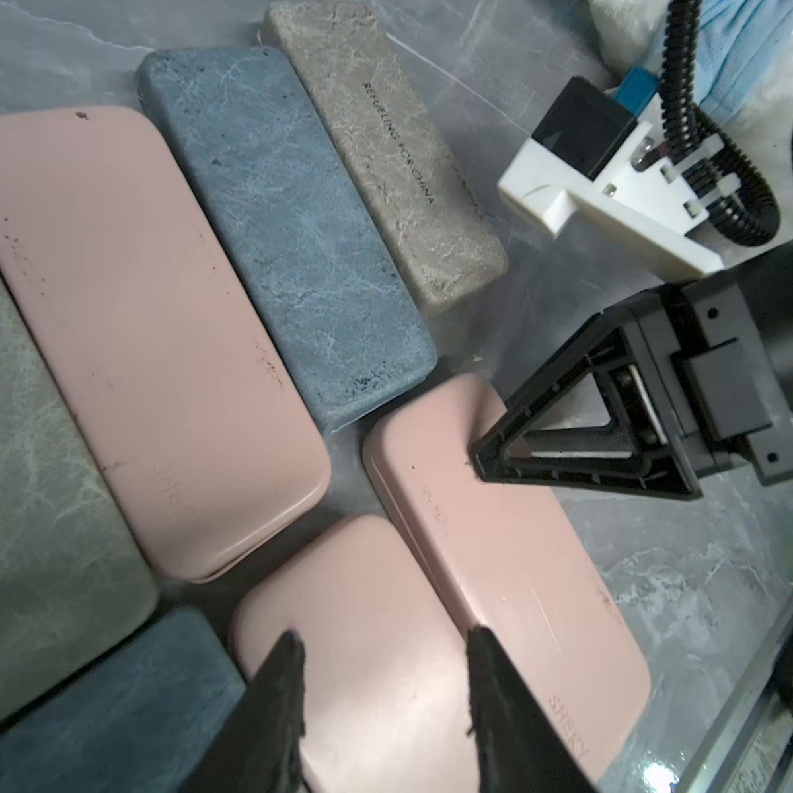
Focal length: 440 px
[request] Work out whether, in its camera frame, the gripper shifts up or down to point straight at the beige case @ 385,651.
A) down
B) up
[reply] A)
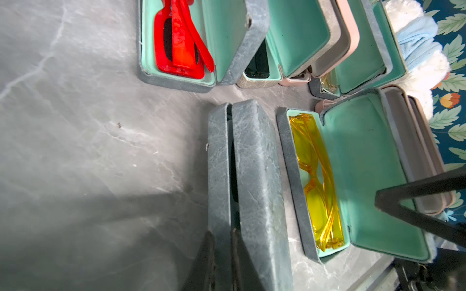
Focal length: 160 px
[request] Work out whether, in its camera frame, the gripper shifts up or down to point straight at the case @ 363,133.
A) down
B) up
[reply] B)
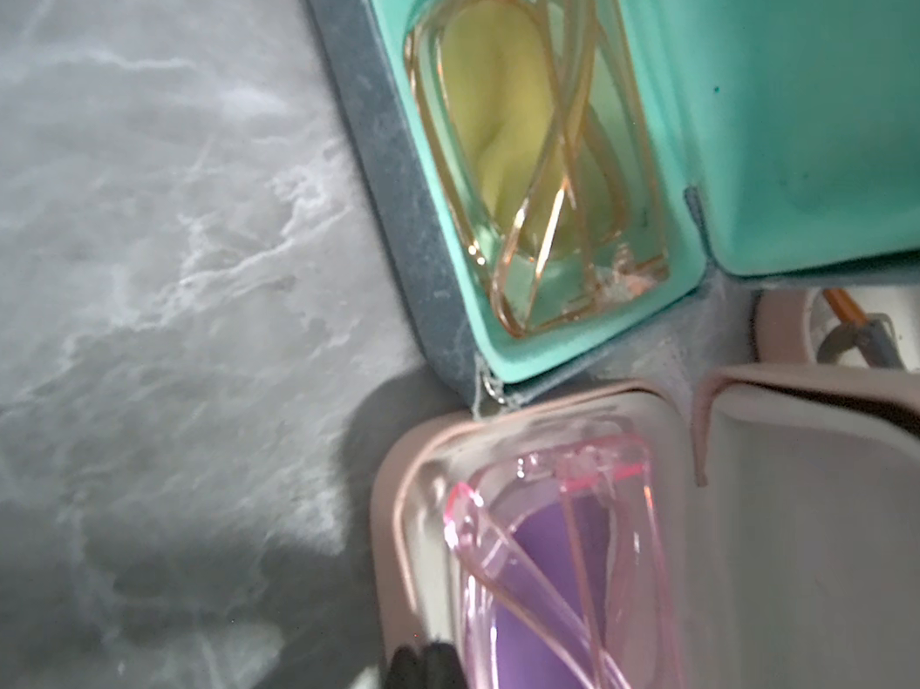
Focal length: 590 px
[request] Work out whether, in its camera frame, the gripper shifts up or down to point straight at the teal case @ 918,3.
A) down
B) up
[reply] B)
